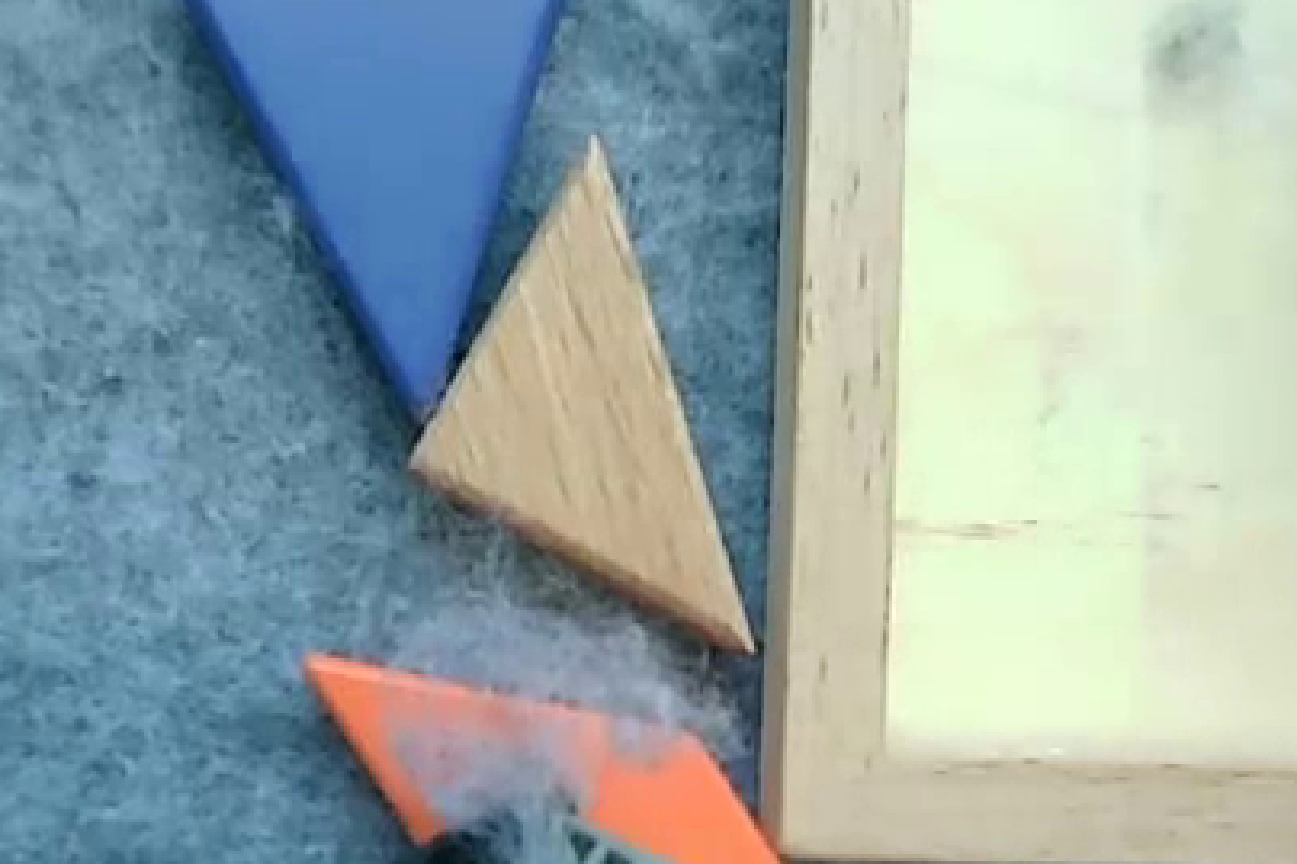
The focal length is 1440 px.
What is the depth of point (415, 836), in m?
0.12
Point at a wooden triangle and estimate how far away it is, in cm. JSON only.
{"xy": [579, 432], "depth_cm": 12.5}
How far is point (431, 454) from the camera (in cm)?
12.4
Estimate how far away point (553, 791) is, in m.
0.12
